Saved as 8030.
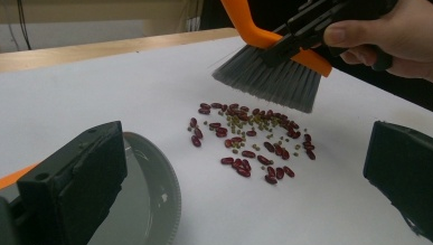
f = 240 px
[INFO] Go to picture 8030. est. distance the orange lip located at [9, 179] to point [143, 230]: 118 mm
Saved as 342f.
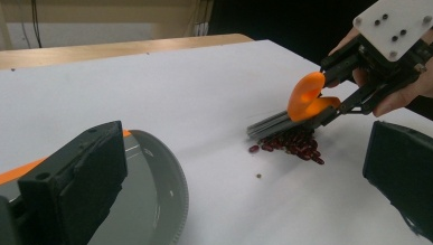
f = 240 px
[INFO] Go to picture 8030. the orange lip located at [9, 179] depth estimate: 195 mm
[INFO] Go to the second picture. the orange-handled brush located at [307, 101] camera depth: 255 mm
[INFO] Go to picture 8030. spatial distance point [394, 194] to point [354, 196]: 212 mm
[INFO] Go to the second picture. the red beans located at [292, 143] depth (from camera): 317 mm
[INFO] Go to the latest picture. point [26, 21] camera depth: 1213 mm
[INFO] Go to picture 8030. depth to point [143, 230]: 186 mm
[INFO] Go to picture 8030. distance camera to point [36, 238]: 57 mm
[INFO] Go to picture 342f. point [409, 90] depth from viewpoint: 255 mm
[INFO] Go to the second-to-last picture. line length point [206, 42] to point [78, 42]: 1197 mm
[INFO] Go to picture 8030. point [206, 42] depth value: 556 mm
